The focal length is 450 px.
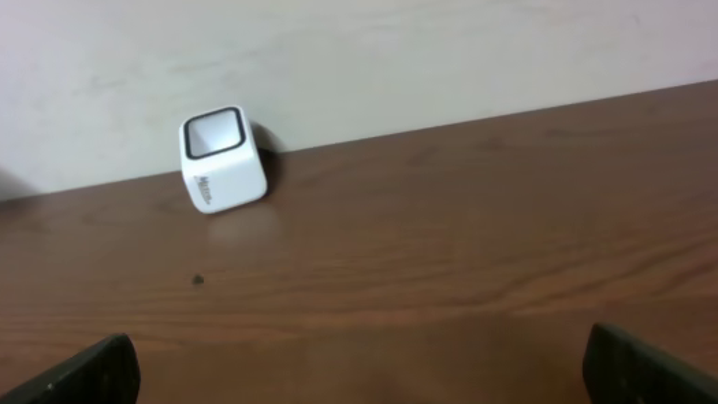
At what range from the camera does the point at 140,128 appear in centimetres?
62.0

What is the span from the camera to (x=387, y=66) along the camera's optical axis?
550 mm

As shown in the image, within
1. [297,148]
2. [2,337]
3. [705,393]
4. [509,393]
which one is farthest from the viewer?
[297,148]

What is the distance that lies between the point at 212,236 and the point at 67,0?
351mm

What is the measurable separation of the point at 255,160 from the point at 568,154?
1.101 feet

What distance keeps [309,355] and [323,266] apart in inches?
3.82

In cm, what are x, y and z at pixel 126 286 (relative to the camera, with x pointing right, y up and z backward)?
(-22.7, -8.3, -42.7)

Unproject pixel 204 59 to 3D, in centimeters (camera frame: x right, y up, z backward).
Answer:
(-19.7, 18.1, -56.2)

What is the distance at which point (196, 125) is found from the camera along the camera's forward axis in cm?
53.9

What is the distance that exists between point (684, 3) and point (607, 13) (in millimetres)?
78

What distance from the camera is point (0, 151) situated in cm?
65.9

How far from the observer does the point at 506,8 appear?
50.5 cm

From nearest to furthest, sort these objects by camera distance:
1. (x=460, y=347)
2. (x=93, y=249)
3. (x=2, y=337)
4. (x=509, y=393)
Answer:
(x=509, y=393) < (x=460, y=347) < (x=2, y=337) < (x=93, y=249)

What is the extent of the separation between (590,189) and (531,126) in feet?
0.500

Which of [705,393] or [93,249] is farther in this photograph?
[93,249]

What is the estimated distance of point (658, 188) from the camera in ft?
1.273

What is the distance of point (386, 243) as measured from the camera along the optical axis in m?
0.402

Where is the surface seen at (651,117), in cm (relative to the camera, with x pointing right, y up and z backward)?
(32.5, 9.4, -49.5)

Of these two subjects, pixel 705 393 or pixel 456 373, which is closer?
pixel 705 393

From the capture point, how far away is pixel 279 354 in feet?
1.038

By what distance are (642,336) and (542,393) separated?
0.076 m

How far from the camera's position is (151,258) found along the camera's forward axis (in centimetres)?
46.5
